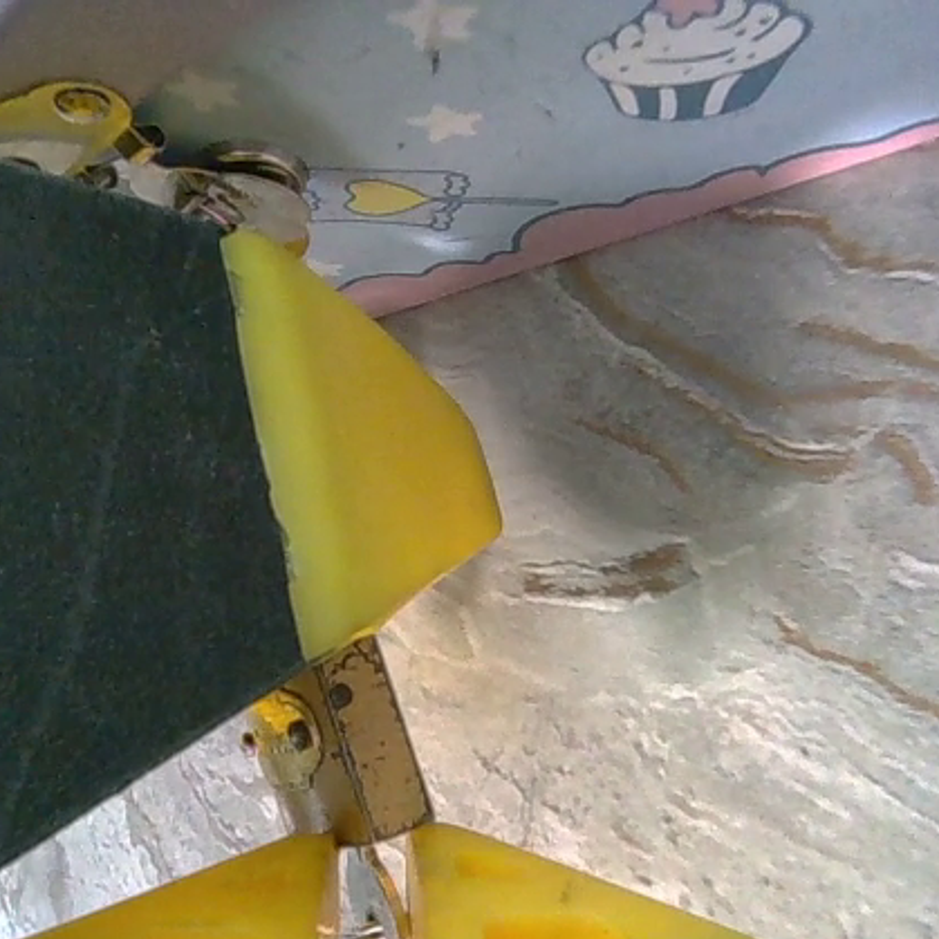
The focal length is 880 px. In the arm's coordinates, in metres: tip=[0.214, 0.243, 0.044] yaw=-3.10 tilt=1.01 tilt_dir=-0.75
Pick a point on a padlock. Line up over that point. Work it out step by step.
Padlock: at (357, 751)
Where the gripper would land: (374, 869)
Offset right in the picture: about 0.006 m
Offset up in the picture: about 0.013 m
Picture right, in the arm's axes = (cos(yaw), sin(yaw)) = (cos(-3.10), sin(-3.10)) = (-0.999, -0.042)
Picture up, in the arm's axes = (-sin(yaw), cos(yaw)) = (0.042, -0.999)
Move = offset right * picture right + offset up * picture up = 0.006 * (-0.999, -0.042) + 0.013 * (0.042, -0.999) = (-0.005, -0.013) m
Goal = tip + move = (0.214, 0.243) + (-0.005, -0.013) = (0.209, 0.230) m
Distance to move = sqrt((-0.005)^2 + (-0.013)^2) = 0.014 m
Lined up before moving (within 0.02 m)? 0.014 < 0.02, so yes
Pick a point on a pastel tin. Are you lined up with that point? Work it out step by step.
Pastel tin: at (608, 157)
Where the gripper would land: (374, 869)
Offset right in the picture: about 0.028 m
Offset up in the picture: about 0.074 m
Picture right, in the arm's axes = (cos(yaw), sin(yaw)) = (cos(-3.10), sin(-3.10)) = (-0.999, -0.042)
Picture up, in the arm's axes = (-sin(yaw), cos(yaw)) = (0.042, -0.999)
Move = offset right * picture right + offset up * picture up = 0.028 * (-0.999, -0.042) + 0.074 * (0.042, -0.999) = (-0.025, -0.075) m
Goal = tip + move = (0.214, 0.243) + (-0.025, -0.075) = (0.189, 0.168) m
Distance to move = sqrt((-0.025)^2 + (-0.075)^2) = 0.079 m
Lined up (within 0.02 m)? 0.079 >= 0.02, so no
